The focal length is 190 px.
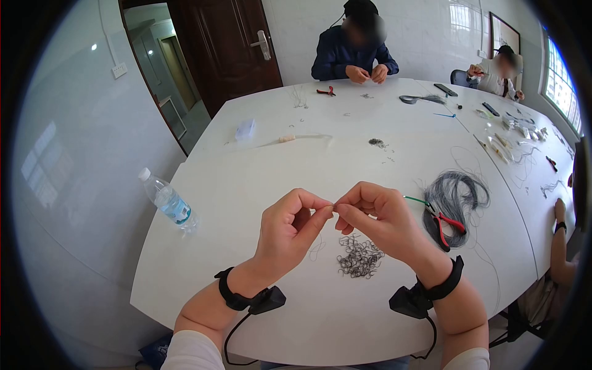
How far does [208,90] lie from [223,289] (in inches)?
72.30

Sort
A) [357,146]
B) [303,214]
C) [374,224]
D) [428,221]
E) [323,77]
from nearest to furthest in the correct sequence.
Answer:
[374,224] < [303,214] < [428,221] < [357,146] < [323,77]

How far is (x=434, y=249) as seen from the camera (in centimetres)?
16.9

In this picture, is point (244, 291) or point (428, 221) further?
point (428, 221)

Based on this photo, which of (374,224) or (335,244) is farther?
(335,244)

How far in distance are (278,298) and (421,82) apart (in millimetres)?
1212

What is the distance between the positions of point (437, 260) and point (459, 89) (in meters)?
1.22

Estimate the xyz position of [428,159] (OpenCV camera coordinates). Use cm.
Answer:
(36.5, -7.2, 44.7)

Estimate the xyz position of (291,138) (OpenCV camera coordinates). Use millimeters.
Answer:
(-30, -154, 617)

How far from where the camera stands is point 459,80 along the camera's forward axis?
1.05 metres

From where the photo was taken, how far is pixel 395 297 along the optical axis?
0.646ft

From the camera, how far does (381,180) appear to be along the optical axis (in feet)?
1.42

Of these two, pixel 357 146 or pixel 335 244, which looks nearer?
pixel 335 244

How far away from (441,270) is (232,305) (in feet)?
0.92

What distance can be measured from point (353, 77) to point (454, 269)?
88.4cm

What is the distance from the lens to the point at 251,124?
730mm

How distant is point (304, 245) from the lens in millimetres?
211

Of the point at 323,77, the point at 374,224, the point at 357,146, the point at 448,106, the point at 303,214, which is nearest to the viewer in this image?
the point at 374,224

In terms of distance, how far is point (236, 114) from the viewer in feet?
2.71

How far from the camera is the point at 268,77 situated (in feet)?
4.90

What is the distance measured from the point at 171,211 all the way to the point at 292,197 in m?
0.33

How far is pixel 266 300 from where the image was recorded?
0.24m

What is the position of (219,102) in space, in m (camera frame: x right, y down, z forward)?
(-0.781, -0.795, 1.588)
